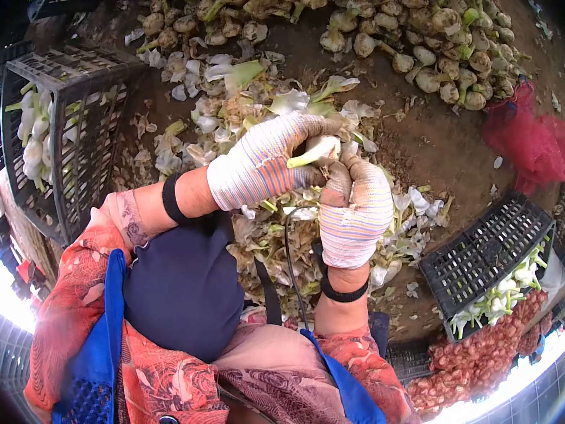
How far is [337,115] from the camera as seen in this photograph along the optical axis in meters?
0.383

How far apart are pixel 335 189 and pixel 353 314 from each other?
0.189 metres

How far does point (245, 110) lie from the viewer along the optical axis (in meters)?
0.346

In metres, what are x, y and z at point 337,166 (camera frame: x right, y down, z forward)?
(0.058, -0.048, 0.219)

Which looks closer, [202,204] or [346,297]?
[202,204]

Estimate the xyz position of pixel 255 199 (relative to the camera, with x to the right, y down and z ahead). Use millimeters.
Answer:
(-30, -14, 233)

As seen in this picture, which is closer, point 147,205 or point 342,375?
point 342,375

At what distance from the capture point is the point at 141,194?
238mm

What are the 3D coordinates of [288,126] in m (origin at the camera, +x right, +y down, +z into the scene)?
(0.006, -0.081, 0.195)

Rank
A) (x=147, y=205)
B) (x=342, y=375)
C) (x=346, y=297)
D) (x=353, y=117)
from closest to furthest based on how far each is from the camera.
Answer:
1. (x=342, y=375)
2. (x=147, y=205)
3. (x=346, y=297)
4. (x=353, y=117)

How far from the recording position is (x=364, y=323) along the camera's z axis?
29.9 cm

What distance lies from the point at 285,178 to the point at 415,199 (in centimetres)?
39.4

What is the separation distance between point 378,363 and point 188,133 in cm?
56.7

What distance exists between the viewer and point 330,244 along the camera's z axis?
238 mm

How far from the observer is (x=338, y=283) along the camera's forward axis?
0.260m

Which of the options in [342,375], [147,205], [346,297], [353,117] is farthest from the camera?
[353,117]

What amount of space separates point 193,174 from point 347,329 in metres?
0.304

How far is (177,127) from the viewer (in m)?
0.439

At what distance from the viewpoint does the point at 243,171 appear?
0.211 m

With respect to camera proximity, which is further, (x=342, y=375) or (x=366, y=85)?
(x=366, y=85)

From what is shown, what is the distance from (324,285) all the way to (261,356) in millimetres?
139

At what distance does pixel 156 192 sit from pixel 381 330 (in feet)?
1.721

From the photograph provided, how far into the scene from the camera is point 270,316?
0.394 meters
